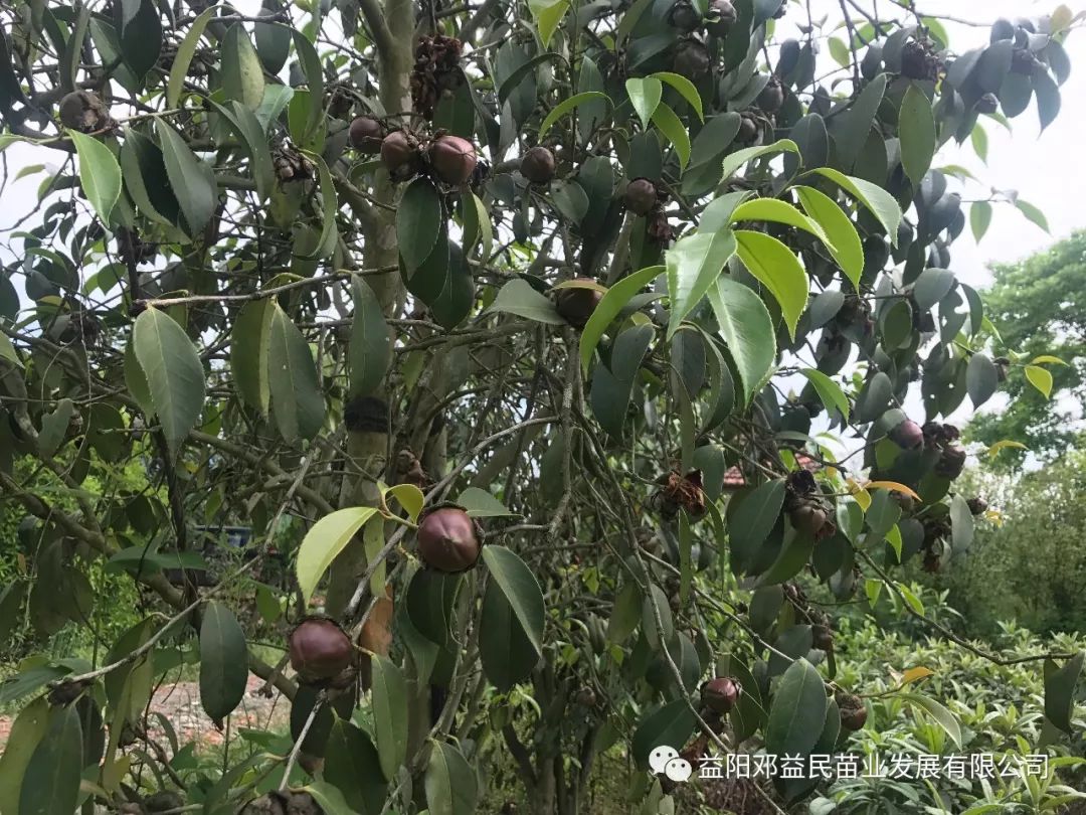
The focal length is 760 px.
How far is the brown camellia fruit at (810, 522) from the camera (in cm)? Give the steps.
Endpoints: (789, 513), (825, 526)
True size ≈ 4.6 cm
Size in pixels = √((825 - 789)² + (526 - 513)²) = 38 px
Distance = focal length · true size / size in pixels = 760 · 4.6 / 38 = 92.0 cm
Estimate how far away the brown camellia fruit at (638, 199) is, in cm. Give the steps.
Endpoints: (640, 178), (640, 216)
True size ≈ 4.6 cm
Size in pixels = 216 - 178 = 38 px
Distance = focal length · true size / size in pixels = 760 · 4.6 / 38 = 92.0 cm
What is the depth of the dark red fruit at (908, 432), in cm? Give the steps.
Endpoints: (897, 424), (919, 446)
True size ≈ 4.5 cm
Size in pixels = √((919 - 897)² + (446 - 424)²) = 31 px
Distance = focal length · true size / size in pixels = 760 · 4.5 / 31 = 110.3 cm
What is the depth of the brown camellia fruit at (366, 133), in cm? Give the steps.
Endpoints: (366, 115), (366, 154)
True size ≈ 4.4 cm
Size in pixels = 154 - 115 = 39 px
Distance = focal length · true size / size in pixels = 760 · 4.4 / 39 = 85.7 cm
